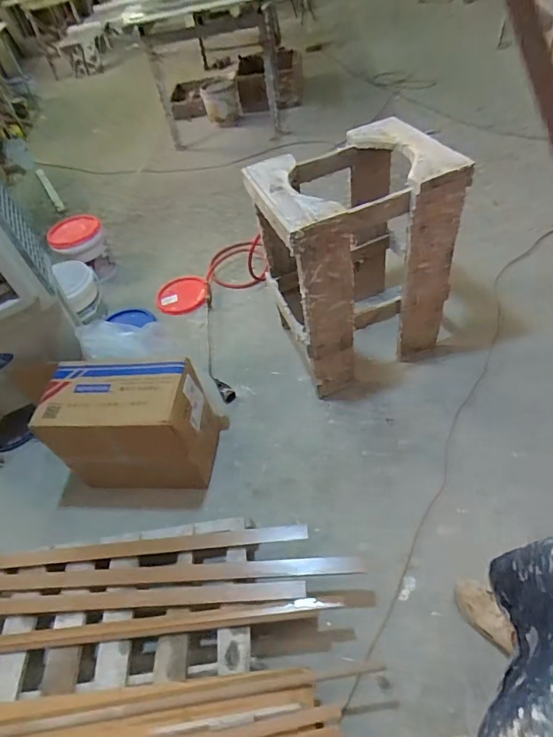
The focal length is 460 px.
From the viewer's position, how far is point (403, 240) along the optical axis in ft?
6.195

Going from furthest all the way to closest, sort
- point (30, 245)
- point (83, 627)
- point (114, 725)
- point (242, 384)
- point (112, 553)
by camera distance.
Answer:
point (242, 384) → point (30, 245) → point (112, 553) → point (83, 627) → point (114, 725)

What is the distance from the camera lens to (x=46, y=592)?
1.229 metres

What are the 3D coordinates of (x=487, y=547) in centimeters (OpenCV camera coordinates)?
(60.1, 51.1, 130.0)

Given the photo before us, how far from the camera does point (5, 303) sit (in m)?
1.355

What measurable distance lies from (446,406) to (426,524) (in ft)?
1.503

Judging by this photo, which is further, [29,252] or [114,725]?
[29,252]

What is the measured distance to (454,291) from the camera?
211.9 centimetres

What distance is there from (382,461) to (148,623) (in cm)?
83.9

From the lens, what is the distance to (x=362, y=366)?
172.4 centimetres

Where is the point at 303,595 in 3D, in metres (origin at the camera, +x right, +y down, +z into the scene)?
(0.067, 0.570, 1.147)

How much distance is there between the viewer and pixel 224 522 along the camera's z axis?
1.327m

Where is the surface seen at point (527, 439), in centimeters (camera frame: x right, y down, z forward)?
(84.1, 23.9, 153.1)

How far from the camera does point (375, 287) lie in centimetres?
205.6

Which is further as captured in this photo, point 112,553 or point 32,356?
point 32,356

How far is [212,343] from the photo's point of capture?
1.955 meters

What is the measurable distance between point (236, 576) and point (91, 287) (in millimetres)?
1503

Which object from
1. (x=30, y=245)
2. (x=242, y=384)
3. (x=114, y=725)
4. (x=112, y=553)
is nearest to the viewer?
(x=114, y=725)

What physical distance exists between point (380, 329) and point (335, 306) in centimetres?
83.8

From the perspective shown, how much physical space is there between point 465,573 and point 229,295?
1522 mm

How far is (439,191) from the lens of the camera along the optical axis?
1247mm

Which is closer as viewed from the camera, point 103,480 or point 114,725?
point 114,725

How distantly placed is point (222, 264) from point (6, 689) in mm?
1872
